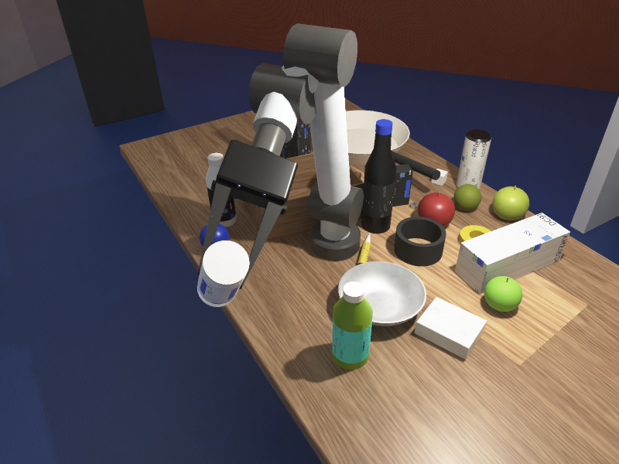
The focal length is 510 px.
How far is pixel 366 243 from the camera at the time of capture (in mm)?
997

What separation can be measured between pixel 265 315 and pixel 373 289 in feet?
0.643

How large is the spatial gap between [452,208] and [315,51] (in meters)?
0.474

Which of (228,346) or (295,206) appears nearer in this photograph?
(295,206)

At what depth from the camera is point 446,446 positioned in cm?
68.5

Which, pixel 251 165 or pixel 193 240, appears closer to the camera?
pixel 251 165

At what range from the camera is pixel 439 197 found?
1023 mm

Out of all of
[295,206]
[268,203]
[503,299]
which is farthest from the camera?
[295,206]

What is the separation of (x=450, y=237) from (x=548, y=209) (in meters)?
1.345

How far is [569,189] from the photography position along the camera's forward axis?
2277 mm

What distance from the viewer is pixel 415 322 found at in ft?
2.810

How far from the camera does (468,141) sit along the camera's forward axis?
1.088 meters

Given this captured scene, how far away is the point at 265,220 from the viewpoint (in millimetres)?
654

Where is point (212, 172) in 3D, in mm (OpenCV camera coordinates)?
(-189, -115, 999)

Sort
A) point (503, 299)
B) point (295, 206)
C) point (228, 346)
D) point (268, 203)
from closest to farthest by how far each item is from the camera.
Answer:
point (268, 203)
point (503, 299)
point (295, 206)
point (228, 346)

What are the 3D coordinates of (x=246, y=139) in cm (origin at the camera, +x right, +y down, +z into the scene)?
(-16.8, -24.6, 137.1)

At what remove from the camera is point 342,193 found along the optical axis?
35.46 inches

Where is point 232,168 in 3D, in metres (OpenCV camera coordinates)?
(-0.099, -0.082, 0.658)

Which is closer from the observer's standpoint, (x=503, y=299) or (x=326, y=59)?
(x=326, y=59)

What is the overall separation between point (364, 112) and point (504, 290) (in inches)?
28.24

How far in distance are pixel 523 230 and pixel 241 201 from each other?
583 mm

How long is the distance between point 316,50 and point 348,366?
1.503 feet

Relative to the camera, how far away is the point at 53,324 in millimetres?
1695
